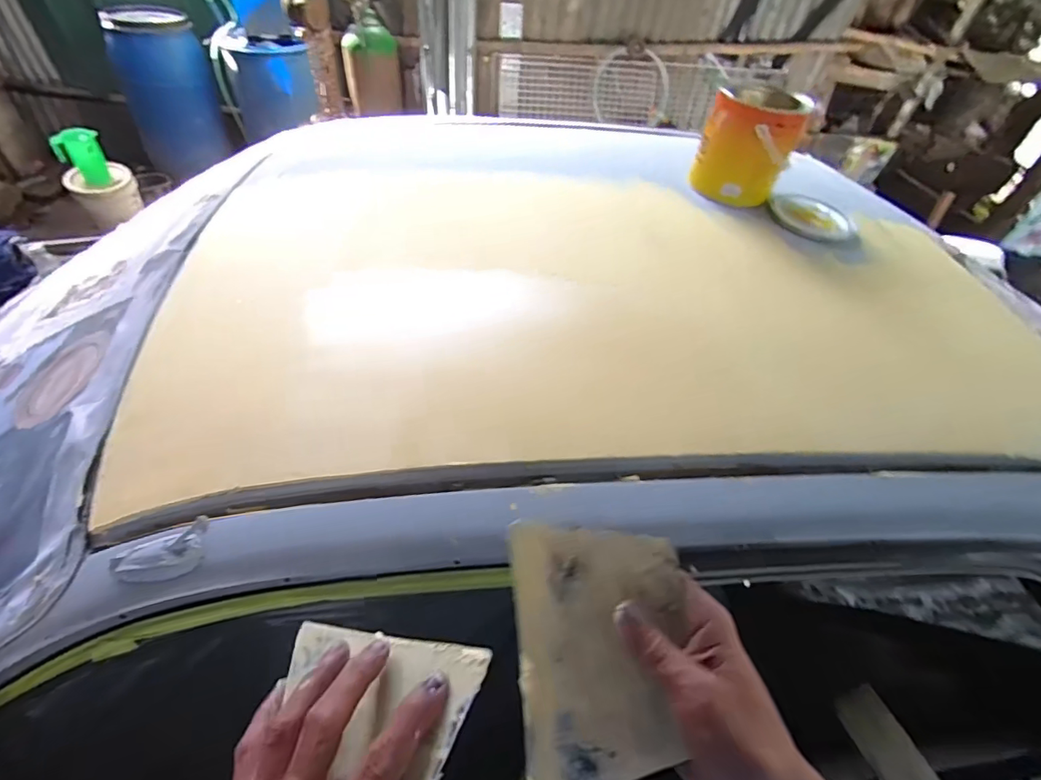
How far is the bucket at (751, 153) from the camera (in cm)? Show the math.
Opposite edges: (771, 85), (727, 205)
Real span ≈ 22.9 cm
Span in the image = √((771 − 727)² + (205 − 85)²) = 128 px
Focal length ≈ 480 px
Depth = focal length × real span ÷ span in the image = 480 × 22.9 ÷ 128 = 85.9 cm
